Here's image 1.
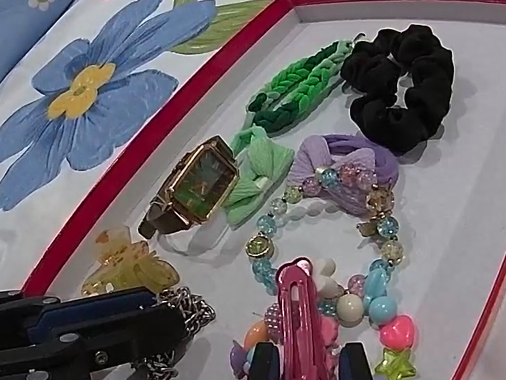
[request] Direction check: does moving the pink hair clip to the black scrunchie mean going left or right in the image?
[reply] Right.
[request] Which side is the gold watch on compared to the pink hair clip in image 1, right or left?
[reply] Left.
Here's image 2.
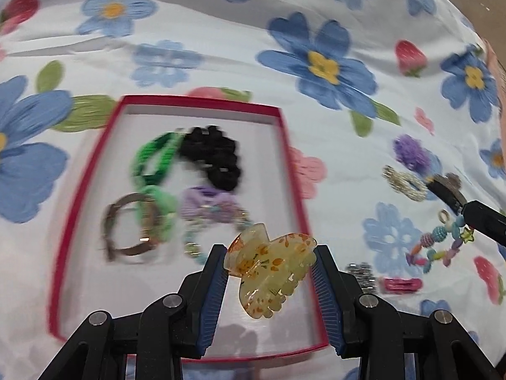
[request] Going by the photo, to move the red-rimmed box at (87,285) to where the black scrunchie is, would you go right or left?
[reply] Right.
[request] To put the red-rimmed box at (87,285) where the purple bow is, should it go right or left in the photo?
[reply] Right.
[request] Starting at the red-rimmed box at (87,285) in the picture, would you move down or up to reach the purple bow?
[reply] Up.
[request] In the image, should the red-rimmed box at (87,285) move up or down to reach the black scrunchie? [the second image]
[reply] Up.
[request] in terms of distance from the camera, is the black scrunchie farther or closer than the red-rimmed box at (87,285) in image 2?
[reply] Farther.
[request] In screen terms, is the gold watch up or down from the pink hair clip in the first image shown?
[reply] Up.
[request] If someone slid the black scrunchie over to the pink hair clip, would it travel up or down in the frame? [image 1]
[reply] Down.
